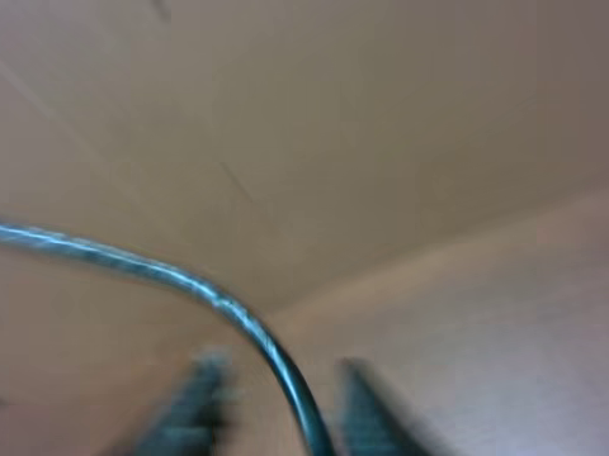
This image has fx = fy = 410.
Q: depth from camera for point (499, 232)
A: 26.2 inches.
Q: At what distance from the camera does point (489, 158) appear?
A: 22.4 inches.
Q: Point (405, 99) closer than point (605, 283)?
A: Yes.
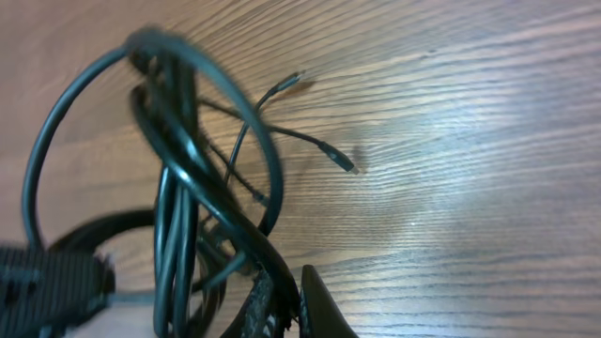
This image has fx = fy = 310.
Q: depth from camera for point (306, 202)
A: 11.4 inches.
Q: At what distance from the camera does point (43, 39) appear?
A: 21.4 inches.
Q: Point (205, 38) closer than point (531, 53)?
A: No.
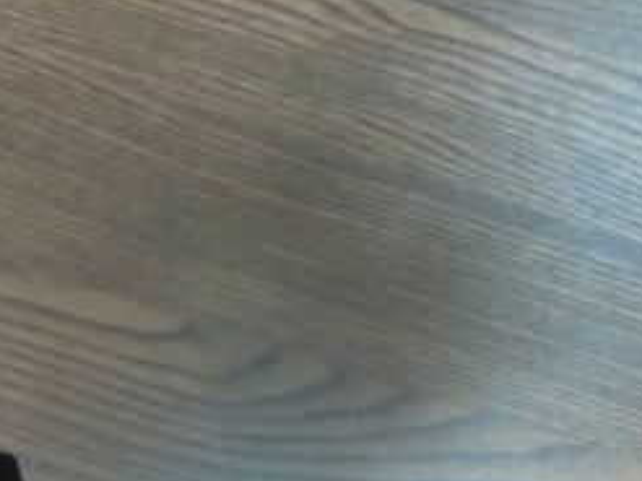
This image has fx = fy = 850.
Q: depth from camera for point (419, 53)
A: 14.0 inches.
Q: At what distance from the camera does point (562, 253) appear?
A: 13.9 inches.
